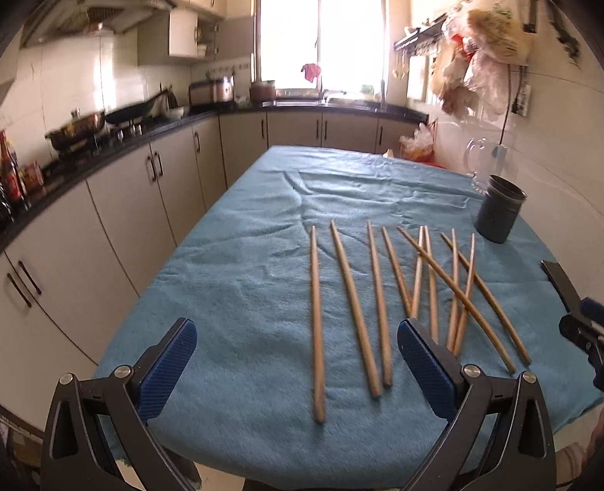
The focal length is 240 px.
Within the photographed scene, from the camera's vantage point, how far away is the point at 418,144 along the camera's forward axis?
3.859 feet

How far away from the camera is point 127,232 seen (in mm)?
794

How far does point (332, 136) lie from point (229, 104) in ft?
2.672

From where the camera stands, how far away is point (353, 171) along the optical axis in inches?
20.12

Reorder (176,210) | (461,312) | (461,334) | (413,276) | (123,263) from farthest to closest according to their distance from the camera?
(176,210) > (123,263) > (413,276) > (461,312) > (461,334)

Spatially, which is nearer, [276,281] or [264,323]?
[264,323]

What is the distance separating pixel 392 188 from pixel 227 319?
0.397 metres

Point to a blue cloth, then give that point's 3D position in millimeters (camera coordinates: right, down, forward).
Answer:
[238, 272], at (-68, 28, 245)

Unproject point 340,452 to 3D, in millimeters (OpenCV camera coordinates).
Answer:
(26, 133, 108)

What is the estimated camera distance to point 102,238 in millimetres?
647

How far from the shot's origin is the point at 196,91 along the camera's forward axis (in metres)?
1.300

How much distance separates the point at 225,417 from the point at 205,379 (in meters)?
0.036

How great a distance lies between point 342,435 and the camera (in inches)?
4.65

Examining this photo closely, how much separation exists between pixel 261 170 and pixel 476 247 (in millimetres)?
441

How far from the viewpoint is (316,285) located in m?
0.228

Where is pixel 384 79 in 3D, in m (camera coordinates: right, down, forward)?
(0.690, -1.389, 1.540)

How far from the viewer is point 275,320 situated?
0.199m

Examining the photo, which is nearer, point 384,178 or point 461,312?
point 461,312
